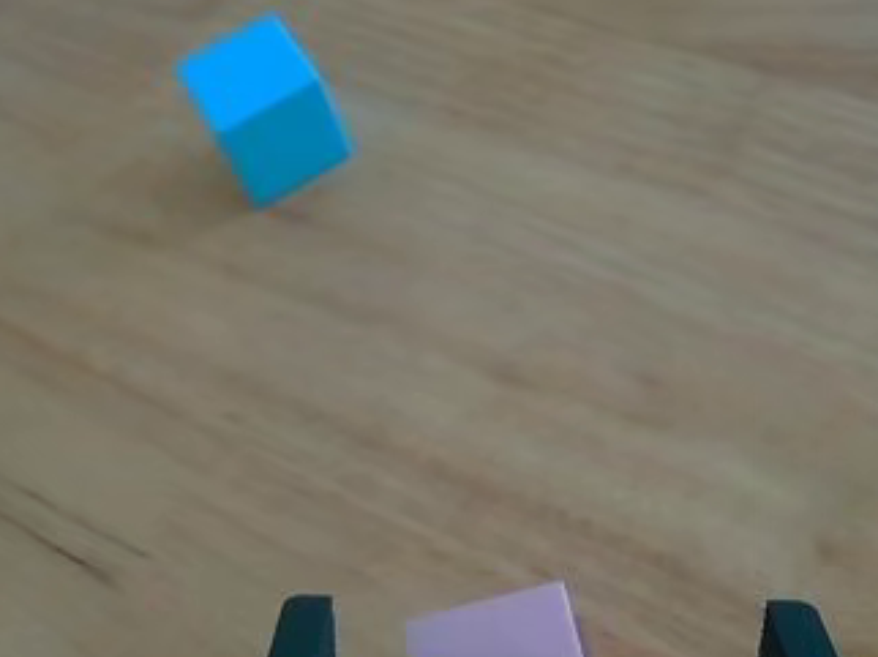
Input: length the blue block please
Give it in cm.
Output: 4.2 cm
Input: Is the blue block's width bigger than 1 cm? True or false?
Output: true
